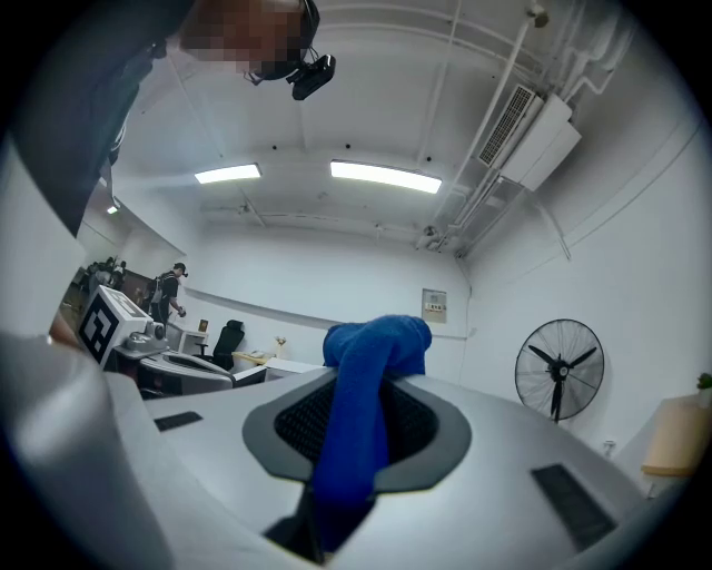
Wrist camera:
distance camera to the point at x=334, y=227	3.00m
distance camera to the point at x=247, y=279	2.78m
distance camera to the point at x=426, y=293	2.74m
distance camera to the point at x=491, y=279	2.18m
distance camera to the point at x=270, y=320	2.63m
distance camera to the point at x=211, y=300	2.73m
